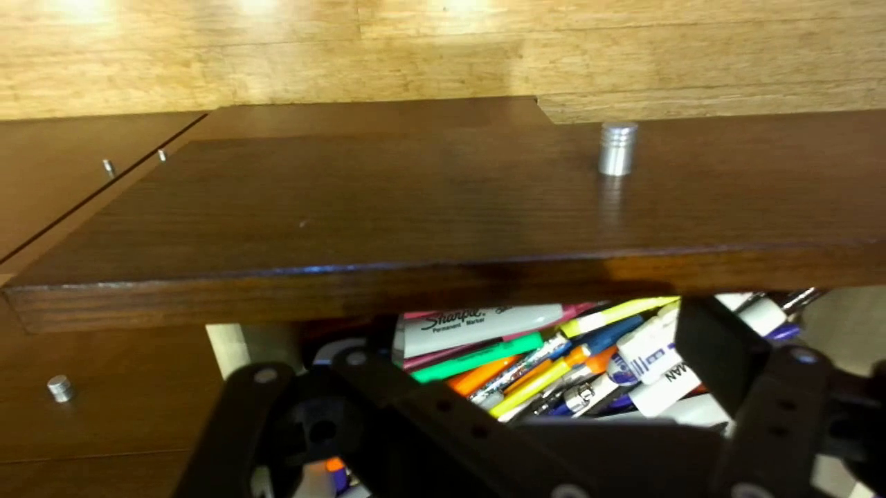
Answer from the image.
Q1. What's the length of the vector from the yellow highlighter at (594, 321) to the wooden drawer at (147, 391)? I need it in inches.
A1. 13.6 inches

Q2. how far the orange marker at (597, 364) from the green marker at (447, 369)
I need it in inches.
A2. 3.6 inches

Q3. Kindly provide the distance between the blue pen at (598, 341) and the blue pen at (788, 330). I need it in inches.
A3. 4.2 inches

